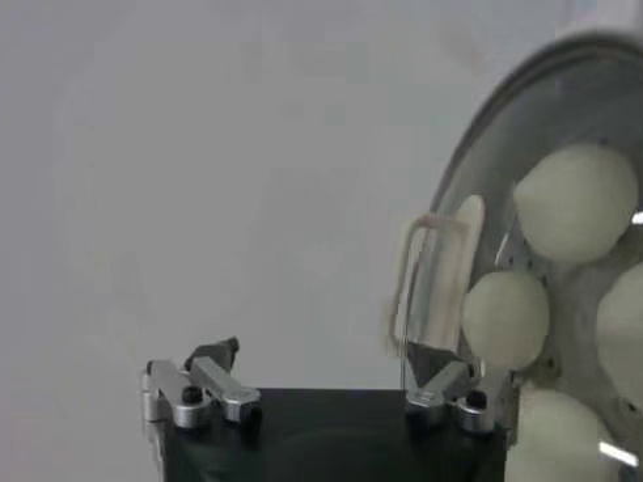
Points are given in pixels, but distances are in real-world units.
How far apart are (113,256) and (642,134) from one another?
55.5cm

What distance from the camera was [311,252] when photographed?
574 millimetres

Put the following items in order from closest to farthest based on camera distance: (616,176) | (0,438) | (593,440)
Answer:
1. (593,440)
2. (616,176)
3. (0,438)

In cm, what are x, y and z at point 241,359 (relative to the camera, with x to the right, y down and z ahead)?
(-10.5, 15.5, 55.9)

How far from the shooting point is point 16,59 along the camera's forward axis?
0.55 m

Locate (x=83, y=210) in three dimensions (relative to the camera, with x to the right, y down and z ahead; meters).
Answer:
(-0.312, -0.040, 0.550)

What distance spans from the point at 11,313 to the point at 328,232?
0.43 meters

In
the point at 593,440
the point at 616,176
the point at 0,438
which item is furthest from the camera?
the point at 0,438

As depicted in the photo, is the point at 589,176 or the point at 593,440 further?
the point at 589,176

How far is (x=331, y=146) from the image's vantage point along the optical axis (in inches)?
22.92

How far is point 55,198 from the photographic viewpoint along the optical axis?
1.794 feet

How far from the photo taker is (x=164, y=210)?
0.56 m

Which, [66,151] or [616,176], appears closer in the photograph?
[616,176]

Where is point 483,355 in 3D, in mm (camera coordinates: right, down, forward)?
(122, 86, 327)

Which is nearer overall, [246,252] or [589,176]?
[589,176]

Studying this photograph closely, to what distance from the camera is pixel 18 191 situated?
0.54 metres

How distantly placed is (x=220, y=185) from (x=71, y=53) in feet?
0.86

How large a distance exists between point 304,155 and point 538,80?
1.100 ft

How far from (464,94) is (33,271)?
617 mm

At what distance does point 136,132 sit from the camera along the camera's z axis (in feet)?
1.83

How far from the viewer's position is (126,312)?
552 millimetres

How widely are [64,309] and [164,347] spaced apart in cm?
13.9

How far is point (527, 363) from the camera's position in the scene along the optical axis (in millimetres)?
323
